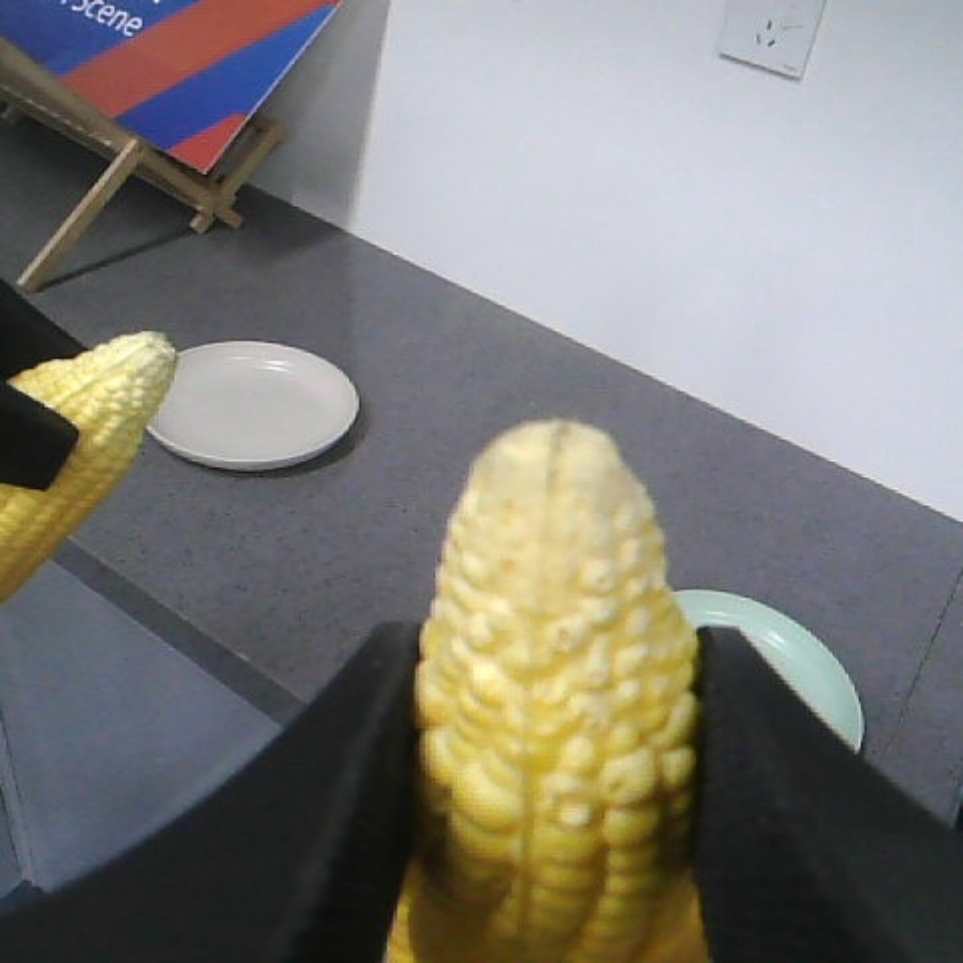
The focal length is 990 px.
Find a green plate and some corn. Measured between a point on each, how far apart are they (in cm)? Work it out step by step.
Green plate: pixel (791, 651), depth ≈ 81.1 cm
Corn: pixel (554, 703), depth ≈ 10.3 cm
Offset across the image ≈ 23.3 cm
Depth offset = 81.1 - 10.3 = 70.8 cm
Straight-line distance = √(offset across the image² + depth offset²) = √(23.3² + 70.8²) = 74.5 cm
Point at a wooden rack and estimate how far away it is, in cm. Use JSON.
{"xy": [29, 89], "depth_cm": 100.6}
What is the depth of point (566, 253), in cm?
114.4
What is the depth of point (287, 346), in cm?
107.8
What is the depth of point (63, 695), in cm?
96.7
